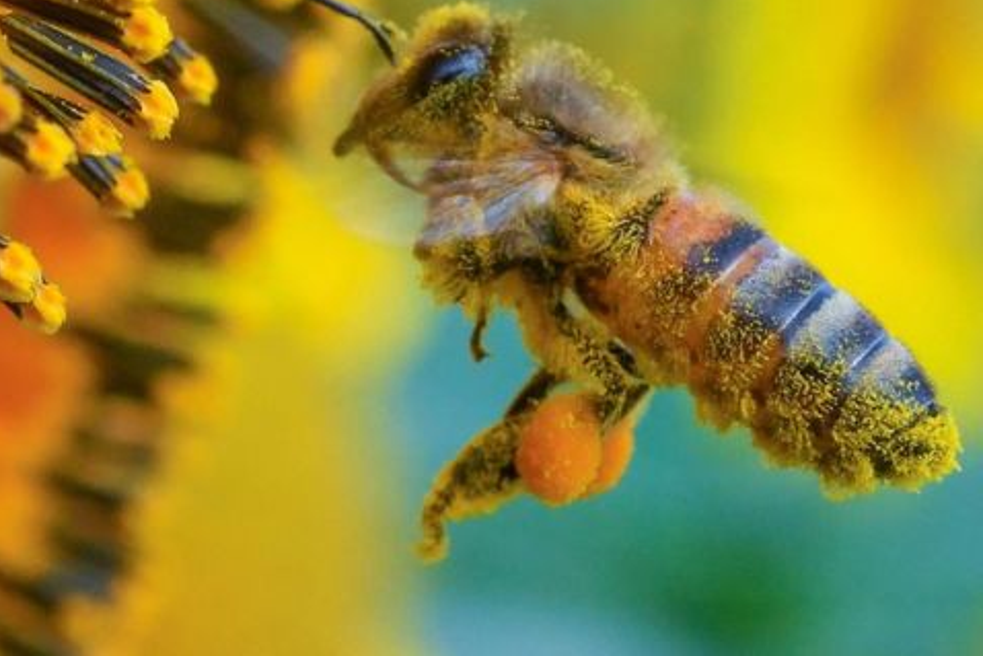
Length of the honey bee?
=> 1.3 centimeters.
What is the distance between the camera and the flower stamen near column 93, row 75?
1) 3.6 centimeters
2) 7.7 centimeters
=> 2)
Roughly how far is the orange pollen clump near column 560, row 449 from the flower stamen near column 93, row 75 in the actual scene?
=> 1.2 centimeters.
